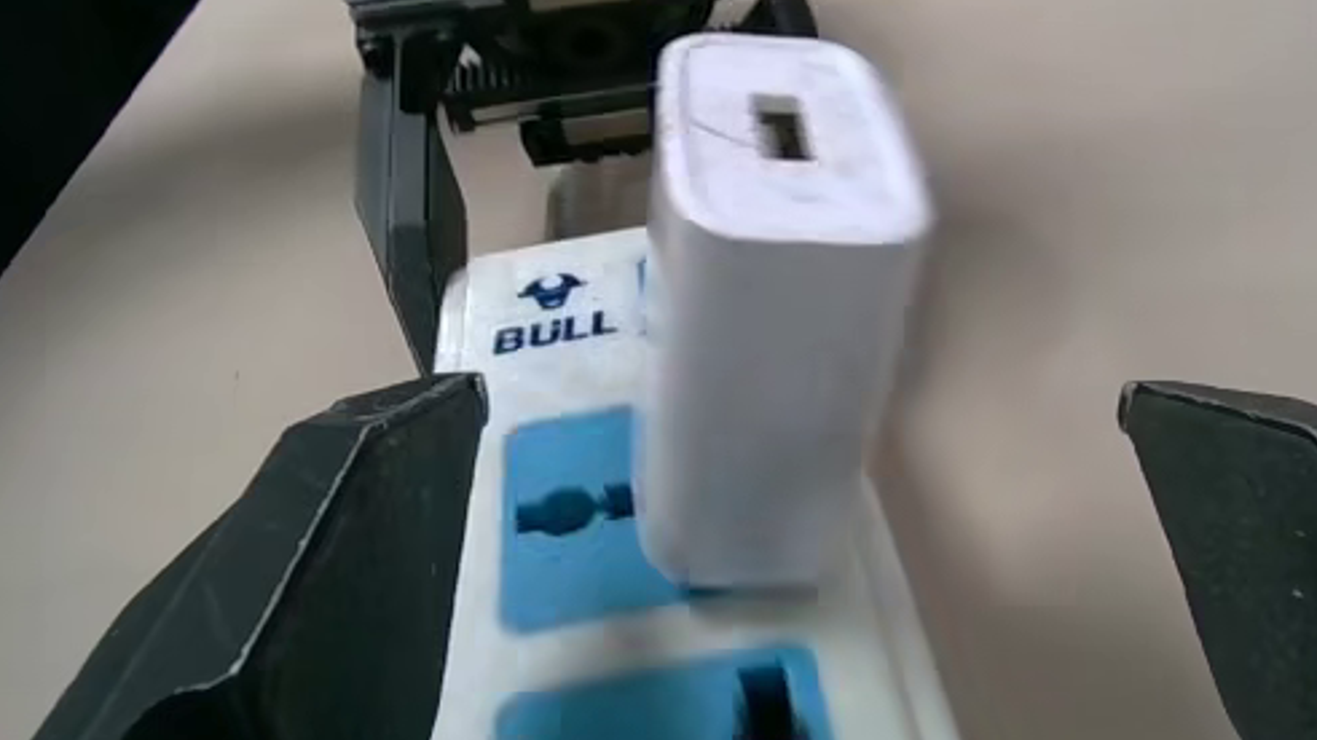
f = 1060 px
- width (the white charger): 0.9 inches
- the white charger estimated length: 2.5 inches
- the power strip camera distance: 4.4 inches
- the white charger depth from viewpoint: 3.5 inches
